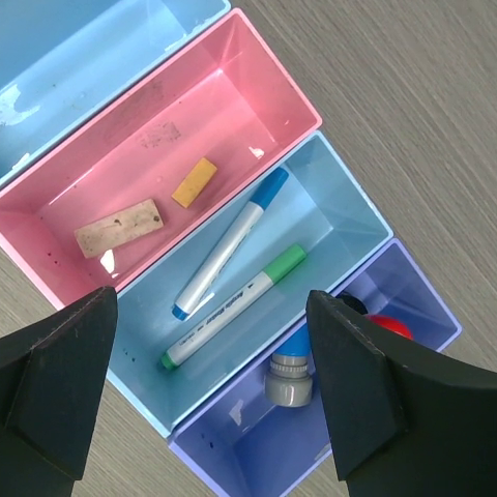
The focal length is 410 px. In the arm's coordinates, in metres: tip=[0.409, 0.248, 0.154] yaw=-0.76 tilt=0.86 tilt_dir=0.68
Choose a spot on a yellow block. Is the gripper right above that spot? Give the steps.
Yellow block: pixel (197, 180)
Spot straight below the gripper: (183, 269)
Gap right in the image ≈ 0.006 m
Gap up in the image ≈ 0.056 m
Image right, in the arm's axes = (cos(yaw), sin(yaw)) = (cos(-0.76), sin(-0.76)) = (0.725, -0.689)
Image up, in the arm's axes = (-sin(yaw), cos(yaw)) = (0.689, 0.725)
Move = gap right × image right + gap up × image up = 0.006 × (0.725, -0.689) + 0.056 × (0.689, 0.725) = (0.043, 0.036) m
Target = tip + move = (0.409, 0.248) + (0.043, 0.036) = (0.452, 0.284) m
Length of the move = √(0.043² + 0.036²) = 0.056 m
Lined up (within 0.02 m)? 0.056 ≥ 0.02, so no
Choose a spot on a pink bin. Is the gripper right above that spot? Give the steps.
Pink bin: pixel (224, 104)
Spot straight below the gripper: (183, 269)
Gap right in the image ≈ 0.026 m
Gap up in the image ≈ 0.112 m
Image right, in the arm's axes = (cos(yaw), sin(yaw)) = (cos(-0.76), sin(-0.76)) = (0.725, -0.689)
Image up, in the arm's axes = (-sin(yaw), cos(yaw)) = (0.689, 0.725)
Move = gap right × image right + gap up × image up = 0.026 × (0.725, -0.689) + 0.112 × (0.689, 0.725) = (0.096, 0.063) m
Target = tip + move = (0.409, 0.248) + (0.096, 0.063) = (0.505, 0.311) m
Length of the move = √(0.096² + 0.063²) = 0.115 m
Lined up (within 0.02 m)? 0.115 ≥ 0.02, so no
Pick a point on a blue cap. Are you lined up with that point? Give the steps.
Blue cap: pixel (261, 196)
Spot straight below the gripper: (183, 269)
Gap right in the image ≈ 0.051 m
Gap up in the image ≈ 0.050 m
Image right, in the arm's axes = (cos(yaw), sin(yaw)) = (cos(-0.76), sin(-0.76)) = (0.725, -0.689)
Image up, in the arm's axes = (-sin(yaw), cos(yaw)) = (0.689, 0.725)
Move = gap right × image right + gap up × image up = 0.051 × (0.725, -0.689) + 0.050 × (0.689, 0.725) = (0.071, 0.001) m
Target = tip + move = (0.409, 0.248) + (0.071, 0.001) = (0.480, 0.249) m
Length of the move = √(0.071² + 0.001²) = 0.071 m
Lined up (within 0.02 m)? 0.071 ≥ 0.02, so no
